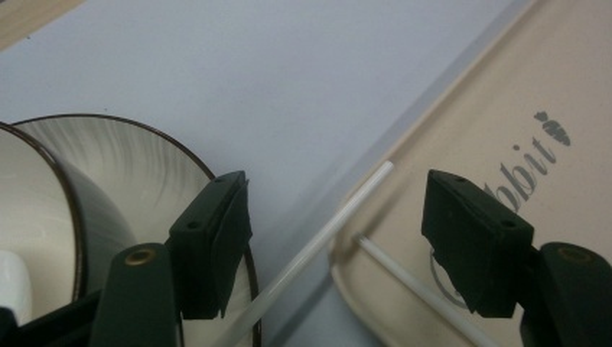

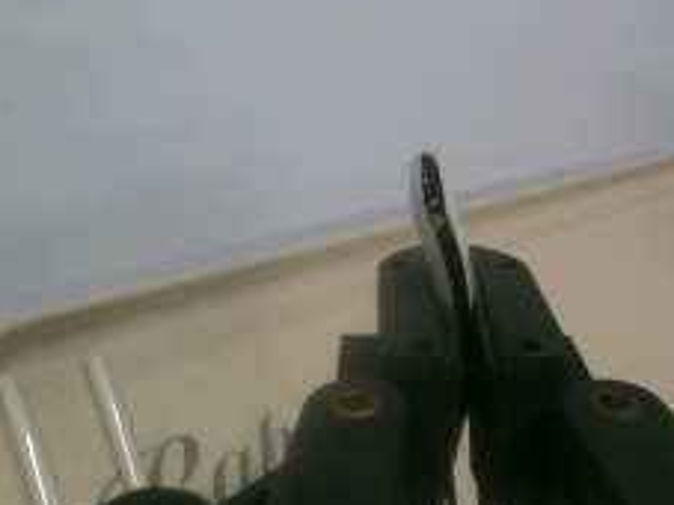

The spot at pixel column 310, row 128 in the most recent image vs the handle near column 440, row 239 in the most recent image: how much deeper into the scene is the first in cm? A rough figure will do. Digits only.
14
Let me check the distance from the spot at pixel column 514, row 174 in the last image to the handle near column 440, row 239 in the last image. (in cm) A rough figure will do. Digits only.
20
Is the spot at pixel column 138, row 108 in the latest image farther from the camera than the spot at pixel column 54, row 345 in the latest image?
Yes.
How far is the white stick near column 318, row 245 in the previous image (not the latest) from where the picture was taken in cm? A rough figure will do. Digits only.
13
